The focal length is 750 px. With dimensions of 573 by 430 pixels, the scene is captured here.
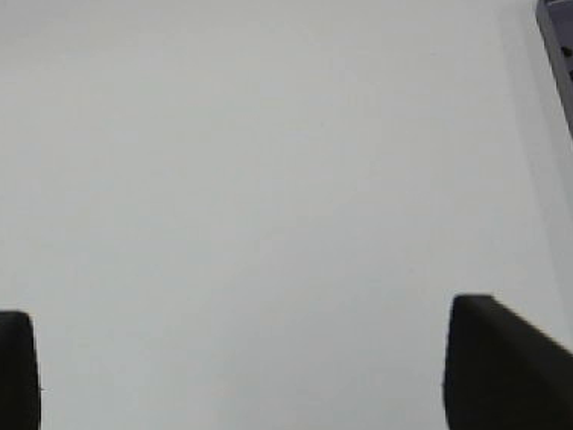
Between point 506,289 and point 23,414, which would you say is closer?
point 23,414

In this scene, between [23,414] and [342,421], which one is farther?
[342,421]

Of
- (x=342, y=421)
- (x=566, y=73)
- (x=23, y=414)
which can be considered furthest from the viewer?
(x=566, y=73)

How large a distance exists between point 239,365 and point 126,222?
121mm

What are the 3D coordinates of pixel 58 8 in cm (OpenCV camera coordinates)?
(-19.0, -17.2, 60.5)

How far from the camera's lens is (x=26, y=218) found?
46.4 cm

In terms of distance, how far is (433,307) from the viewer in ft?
1.387

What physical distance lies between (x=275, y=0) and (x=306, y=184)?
0.202 meters

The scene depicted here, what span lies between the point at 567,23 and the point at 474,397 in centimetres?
51.7

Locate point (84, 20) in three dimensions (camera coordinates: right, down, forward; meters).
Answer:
(-0.165, -0.158, 0.593)

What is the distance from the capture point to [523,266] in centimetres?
44.0

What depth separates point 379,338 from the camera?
411 mm

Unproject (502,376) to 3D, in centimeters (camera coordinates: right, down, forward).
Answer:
(2.8, 2.1, 10.3)

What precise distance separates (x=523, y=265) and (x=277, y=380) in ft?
0.514

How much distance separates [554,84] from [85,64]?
34.1 centimetres

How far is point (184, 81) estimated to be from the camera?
544 millimetres

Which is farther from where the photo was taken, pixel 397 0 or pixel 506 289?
pixel 397 0

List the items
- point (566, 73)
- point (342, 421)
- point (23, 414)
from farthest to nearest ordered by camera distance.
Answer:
point (566, 73) > point (342, 421) > point (23, 414)

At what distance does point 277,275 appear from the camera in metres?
0.436

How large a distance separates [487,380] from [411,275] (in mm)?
332

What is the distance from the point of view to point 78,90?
0.540 metres

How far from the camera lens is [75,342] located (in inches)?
16.09

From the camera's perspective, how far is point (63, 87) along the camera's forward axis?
0.543 m
